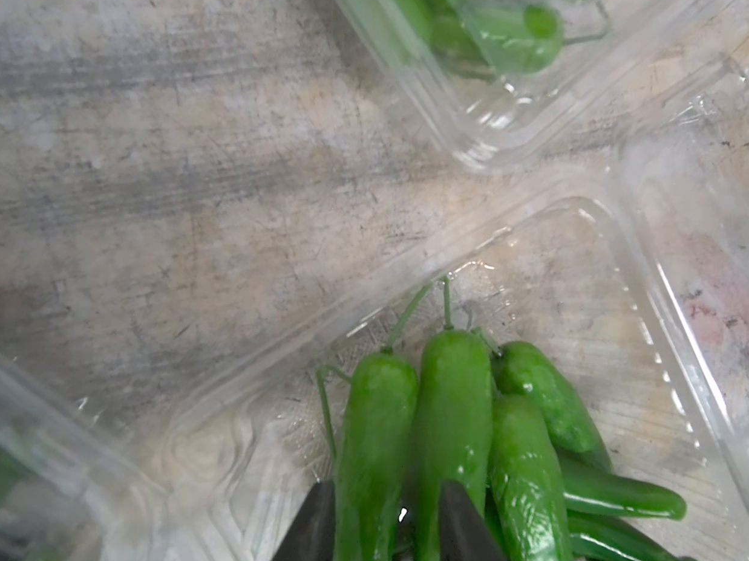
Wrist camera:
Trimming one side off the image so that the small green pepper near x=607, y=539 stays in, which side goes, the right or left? left
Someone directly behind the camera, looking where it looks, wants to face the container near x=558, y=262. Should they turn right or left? right
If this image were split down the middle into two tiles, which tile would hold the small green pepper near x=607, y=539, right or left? right
